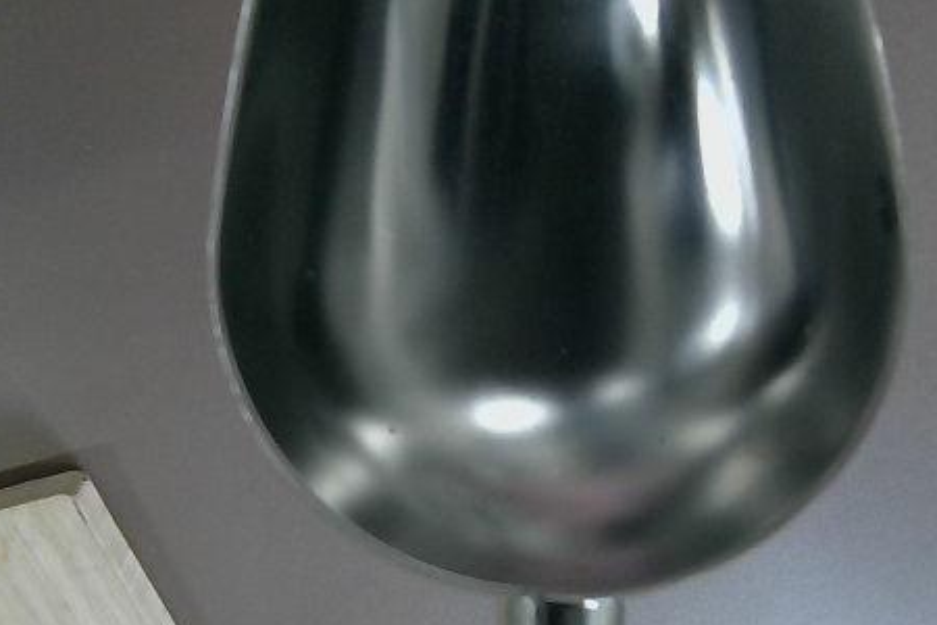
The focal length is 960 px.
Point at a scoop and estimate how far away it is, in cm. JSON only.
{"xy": [561, 223], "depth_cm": 12.0}
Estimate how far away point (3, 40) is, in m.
0.26
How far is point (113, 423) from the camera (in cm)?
32.4
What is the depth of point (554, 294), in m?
0.12
